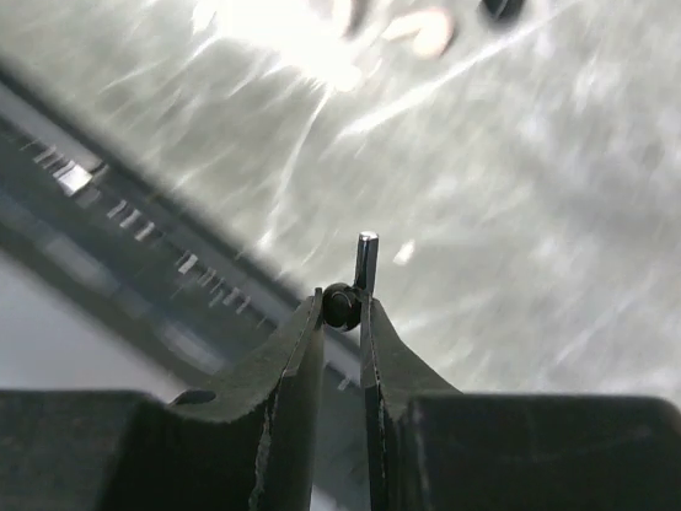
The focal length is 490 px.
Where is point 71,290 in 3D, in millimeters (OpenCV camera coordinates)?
(-217, 28, 397)

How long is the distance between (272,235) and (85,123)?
0.474 ft

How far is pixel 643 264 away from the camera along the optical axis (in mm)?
256

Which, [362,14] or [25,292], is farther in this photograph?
[25,292]

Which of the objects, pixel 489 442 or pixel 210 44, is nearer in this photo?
pixel 489 442

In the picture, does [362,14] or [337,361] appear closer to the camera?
[362,14]

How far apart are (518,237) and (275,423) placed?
234mm

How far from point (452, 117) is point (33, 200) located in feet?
1.020

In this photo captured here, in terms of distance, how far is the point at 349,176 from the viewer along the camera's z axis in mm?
284

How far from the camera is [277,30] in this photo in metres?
0.257

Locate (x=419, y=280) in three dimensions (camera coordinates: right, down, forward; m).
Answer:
(0.050, 0.016, 0.302)

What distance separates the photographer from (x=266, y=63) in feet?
0.878

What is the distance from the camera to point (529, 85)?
233 mm

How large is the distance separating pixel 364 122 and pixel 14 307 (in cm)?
36.1

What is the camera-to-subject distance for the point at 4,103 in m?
0.335

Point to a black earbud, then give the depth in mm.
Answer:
[342, 307], 142 mm

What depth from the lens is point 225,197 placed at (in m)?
0.316

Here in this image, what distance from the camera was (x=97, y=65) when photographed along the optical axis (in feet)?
0.984
